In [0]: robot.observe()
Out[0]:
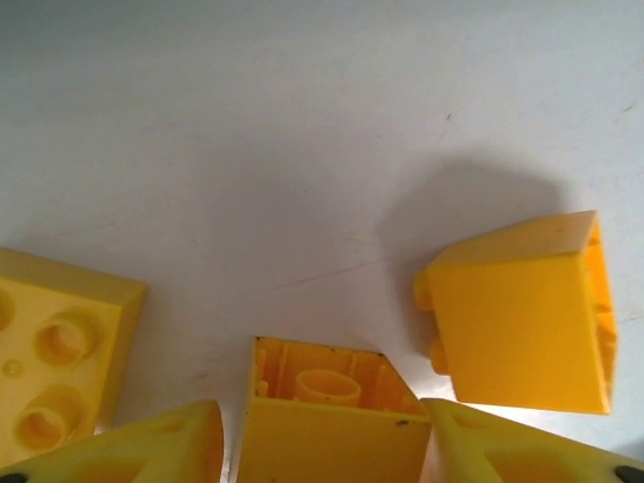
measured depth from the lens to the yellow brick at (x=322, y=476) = 78 millimeters
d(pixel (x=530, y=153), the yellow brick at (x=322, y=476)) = 83 millimeters
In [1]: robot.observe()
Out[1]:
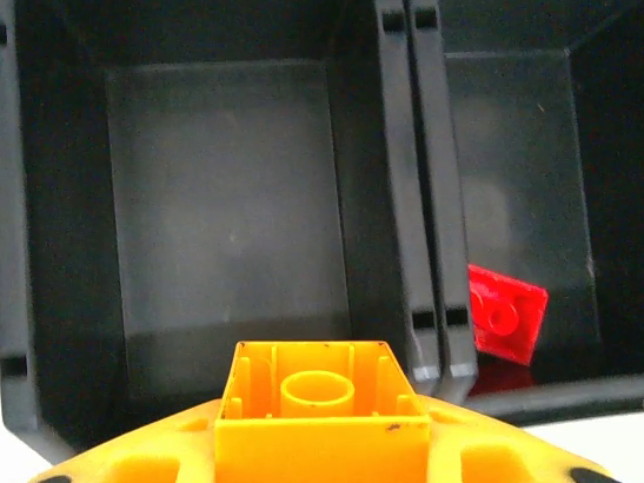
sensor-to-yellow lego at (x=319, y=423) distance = 64 millimeters
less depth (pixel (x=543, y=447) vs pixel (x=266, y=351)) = Pixel (x=543, y=447)
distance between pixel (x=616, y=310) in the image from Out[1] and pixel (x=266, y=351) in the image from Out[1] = 189 millimeters
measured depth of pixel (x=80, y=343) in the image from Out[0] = 79 millimeters
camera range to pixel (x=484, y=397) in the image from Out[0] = 96 millimeters
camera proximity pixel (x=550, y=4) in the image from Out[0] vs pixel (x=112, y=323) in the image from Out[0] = Pixel (x=112, y=323) in the image from Out[0]
